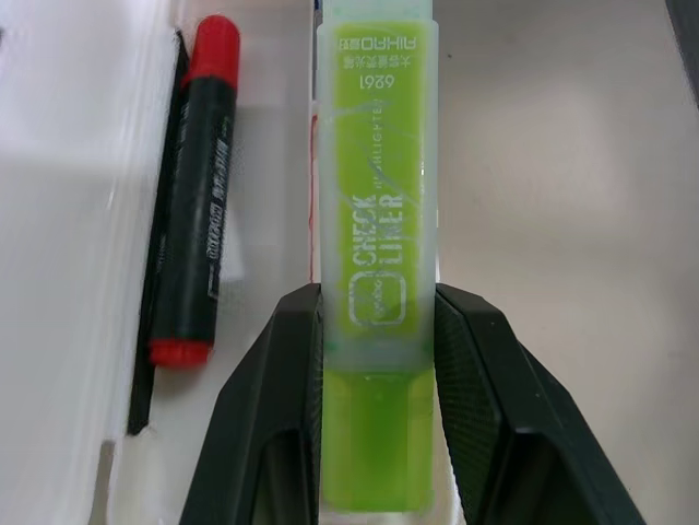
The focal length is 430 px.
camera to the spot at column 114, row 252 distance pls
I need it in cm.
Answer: 12.8cm.
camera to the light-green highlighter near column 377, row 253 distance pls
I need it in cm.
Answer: 8.7cm.
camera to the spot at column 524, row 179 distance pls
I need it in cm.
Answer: 15.5cm.
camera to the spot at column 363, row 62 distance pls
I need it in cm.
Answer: 8.5cm.
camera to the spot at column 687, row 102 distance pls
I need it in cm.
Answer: 16.8cm.
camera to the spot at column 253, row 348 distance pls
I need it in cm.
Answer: 7.3cm.
